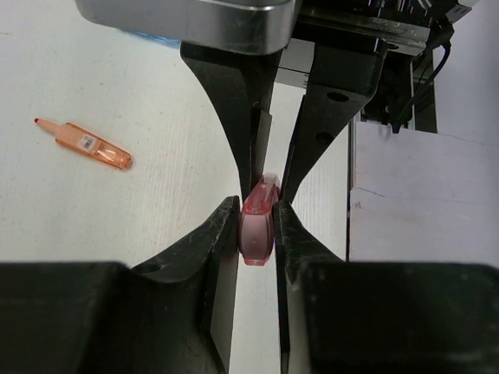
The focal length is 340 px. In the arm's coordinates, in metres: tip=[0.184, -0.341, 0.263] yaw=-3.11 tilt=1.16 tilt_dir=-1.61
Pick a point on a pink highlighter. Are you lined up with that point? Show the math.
Pink highlighter: pixel (256, 222)
Going straight down, the gripper lands at: (258, 207)
Error right in the image: about -0.002 m
Error up in the image: about -0.008 m
Image right, in the arm's axes = (cos(yaw), sin(yaw)) = (cos(-3.11), sin(-3.11)) = (-1.000, -0.032)
Image up, in the arm's axes = (-sin(yaw), cos(yaw)) = (0.032, -1.000)
Move = error right * image right + error up * image up = -0.002 * (-1.000, -0.032) + (-0.008) * (0.032, -1.000) = (0.002, 0.008) m
New position = tip + move = (0.184, -0.341) + (0.002, 0.008) = (0.186, -0.333) m
Length of the move = sqrt(0.002^2 + 0.008^2) = 0.008 m
Lined up (within 0.02 m)? 0.008 < 0.02, so yes
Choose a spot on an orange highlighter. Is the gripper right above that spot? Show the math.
Orange highlighter: pixel (74, 138)
Going straight down, the gripper lands at: (258, 207)
Error right in the image: about -0.180 m
Error up in the image: about 0.110 m
Image right, in the arm's axes = (cos(yaw), sin(yaw)) = (cos(-3.11), sin(-3.11)) = (-1.000, -0.032)
Image up, in the arm's axes = (-sin(yaw), cos(yaw)) = (0.032, -1.000)
Move = error right * image right + error up * image up = -0.180 * (-1.000, -0.032) + 0.110 * (0.032, -1.000) = (0.184, -0.104) m
New position = tip + move = (0.184, -0.341) + (0.184, -0.104) = (0.368, -0.445) m
Length of the move = sqrt(0.184^2 + (-0.104)^2) = 0.211 m
Lined up (within 0.02 m)? 0.211 >= 0.02, so no
